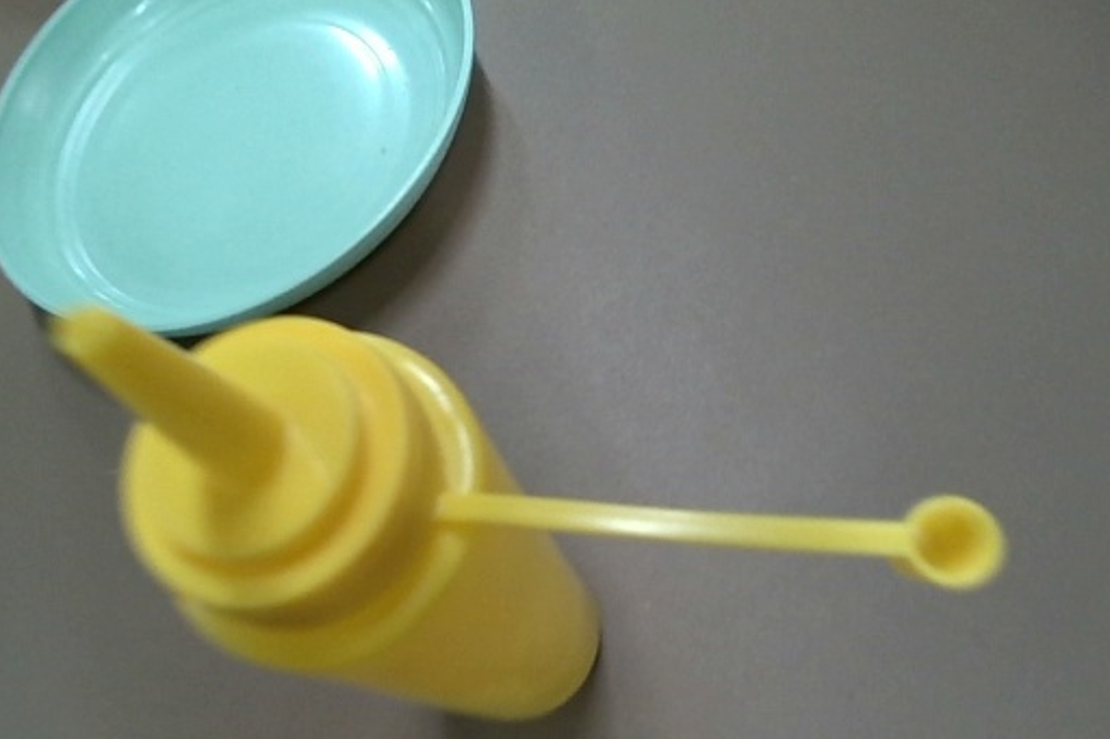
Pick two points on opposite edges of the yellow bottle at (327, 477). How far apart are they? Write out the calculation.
Actual size ≈ 4.4 cm
Opposite edges: (281, 669), (363, 334)
Size in pixels = √((363 - 281)² + (669 - 334)²) = 345 px
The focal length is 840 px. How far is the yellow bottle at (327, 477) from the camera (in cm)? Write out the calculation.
Depth = focal length · actual size / size in pixels = 840 · 4.4 / 345 = 10.7 cm
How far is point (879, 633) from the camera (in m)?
0.214
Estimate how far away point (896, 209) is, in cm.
25.2
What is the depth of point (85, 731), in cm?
26.1
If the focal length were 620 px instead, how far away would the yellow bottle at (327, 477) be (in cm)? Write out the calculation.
Depth = focal length · actual size / size in pixels = 620 · 4.4 / 345 = 7.9 cm
